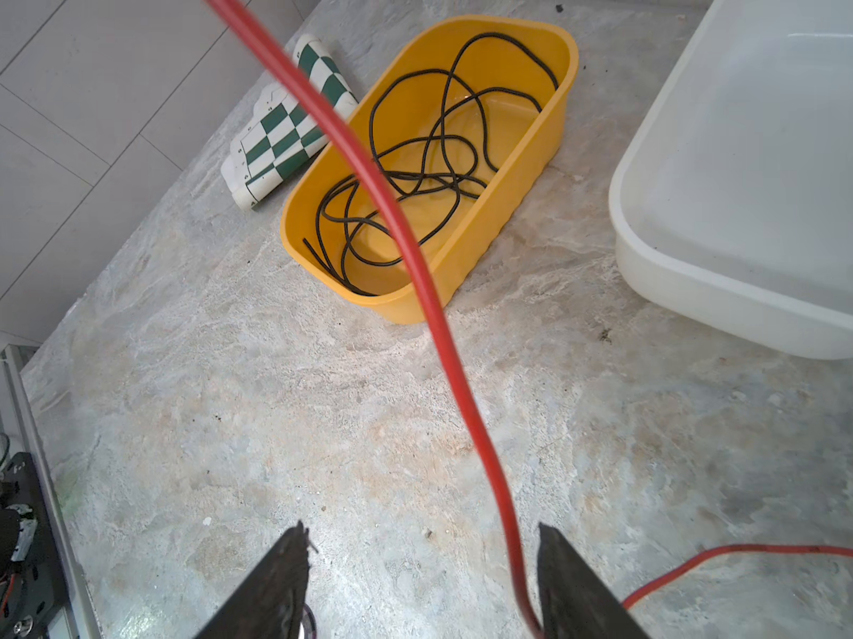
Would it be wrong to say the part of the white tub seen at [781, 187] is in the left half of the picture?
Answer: yes
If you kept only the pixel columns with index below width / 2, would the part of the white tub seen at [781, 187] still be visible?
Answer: no
